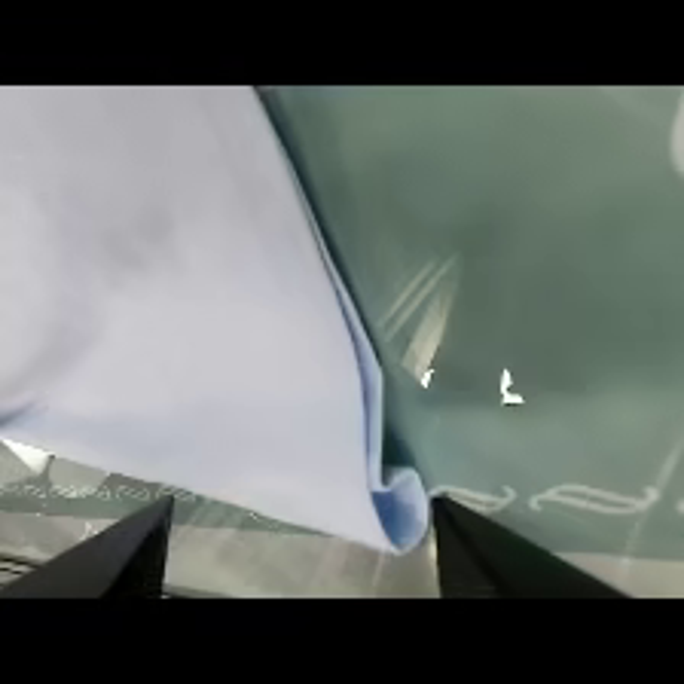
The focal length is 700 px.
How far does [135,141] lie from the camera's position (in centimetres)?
16.8

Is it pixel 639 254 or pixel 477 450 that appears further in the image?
pixel 477 450

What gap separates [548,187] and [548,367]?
0.042m

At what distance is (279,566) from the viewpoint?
0.286 metres

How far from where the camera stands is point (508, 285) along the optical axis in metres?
0.141

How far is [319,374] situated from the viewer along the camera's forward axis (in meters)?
0.185

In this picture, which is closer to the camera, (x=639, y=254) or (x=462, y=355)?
(x=639, y=254)

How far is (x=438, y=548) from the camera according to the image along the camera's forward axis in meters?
0.189

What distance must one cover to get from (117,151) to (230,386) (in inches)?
2.86

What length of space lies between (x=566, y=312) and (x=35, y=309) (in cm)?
17.7

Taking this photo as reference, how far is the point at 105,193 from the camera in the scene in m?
0.186

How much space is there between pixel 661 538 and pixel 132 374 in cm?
16.1

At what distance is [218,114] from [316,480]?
0.112 meters

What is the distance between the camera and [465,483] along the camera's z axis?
188 mm

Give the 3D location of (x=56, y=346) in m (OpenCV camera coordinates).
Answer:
(-0.085, -0.012, 0.249)

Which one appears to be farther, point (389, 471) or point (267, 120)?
point (389, 471)

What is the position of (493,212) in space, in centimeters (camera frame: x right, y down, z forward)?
(3.7, -3.2, 13.1)

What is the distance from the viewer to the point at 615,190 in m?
0.117

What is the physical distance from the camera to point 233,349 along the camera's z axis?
197 millimetres

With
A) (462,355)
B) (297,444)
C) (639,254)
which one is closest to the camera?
(639,254)

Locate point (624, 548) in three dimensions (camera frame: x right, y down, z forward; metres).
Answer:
(0.081, 0.041, 0.173)

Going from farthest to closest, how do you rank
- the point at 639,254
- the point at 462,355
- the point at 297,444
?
the point at 297,444 → the point at 462,355 → the point at 639,254

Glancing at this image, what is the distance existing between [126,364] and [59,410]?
0.064 metres
